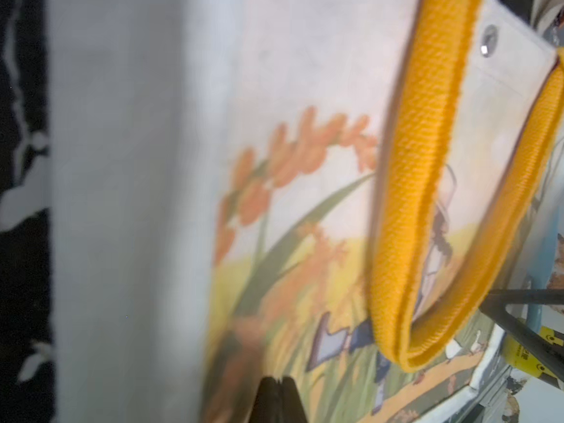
[request] Let me know the depth of the spot at 427,162.
Options: 10 centimeters | 32 centimeters | 56 centimeters | 18 centimeters
[reply] 10 centimeters
[request] Identify the one closer to the camera: the spot at 206,354 or the spot at 452,404.
Options: the spot at 206,354 | the spot at 452,404
[reply] the spot at 206,354
[request] What's the camera depth reading for the spot at 325,75?
Options: 7 centimeters | 2 centimeters | 3 centimeters
[reply] 7 centimeters
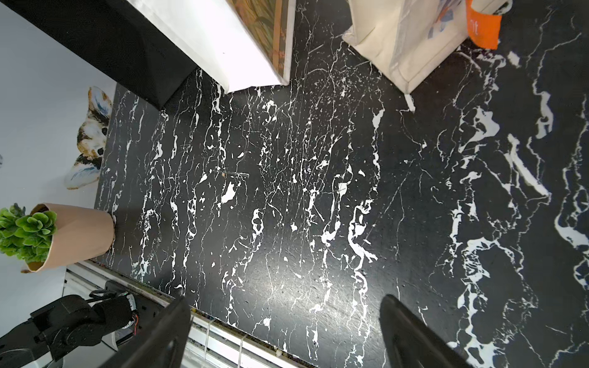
[request] Let me know the depth of the spot at 416,149.
Options: 44 centimeters | 30 centimeters
[reply] 30 centimeters
[request] Identify the one closer to the camera: the spot at 338,234 or the spot at 113,188.
Options: the spot at 338,234 | the spot at 113,188
[reply] the spot at 338,234
[request] What's the camera depth reading for the spot at 364,319?
Options: 30 centimeters | 16 centimeters | 53 centimeters
[reply] 30 centimeters
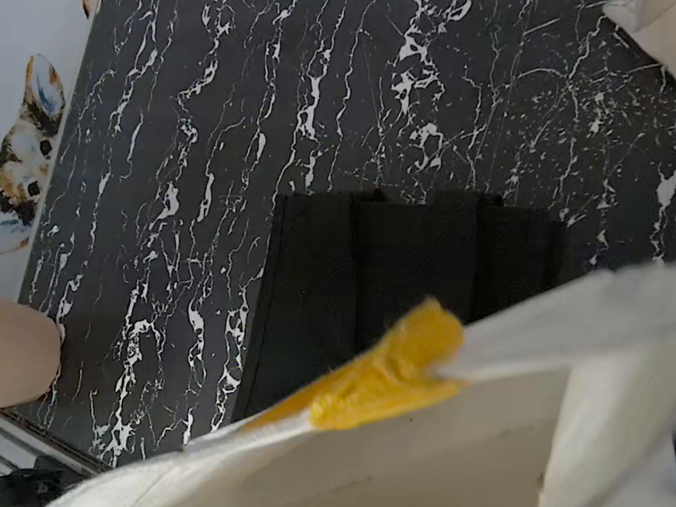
[request] Let me know the depth of the spot at 198,304.
Options: 85 centimeters | 56 centimeters
[reply] 56 centimeters
[request] Identify the one closer to the camera: the spot at 381,45 or the spot at 143,156.
Options: the spot at 143,156 | the spot at 381,45
[reply] the spot at 381,45
[request] What's the camera depth reading for the spot at 354,148?
Options: 52 centimeters | 13 centimeters | 26 centimeters
[reply] 52 centimeters
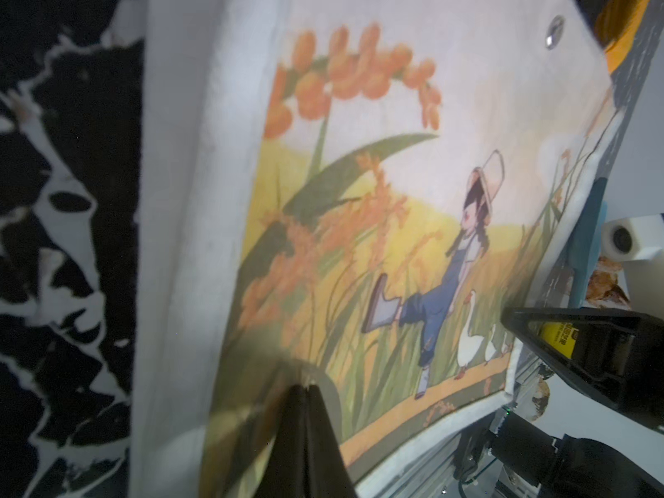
[request] Let me know the depth of the spot at 602,475.
Options: 34 centimeters | 54 centimeters | 88 centimeters | 21 centimeters
[reply] 34 centimeters
[request] Identify the one closer to the camera: the spot at 69,478 or the spot at 629,375.
Options: the spot at 69,478 | the spot at 629,375
[reply] the spot at 69,478
[request] What's the camera depth reading for the spot at 139,206?
Options: 7 centimeters | 14 centimeters
[reply] 7 centimeters
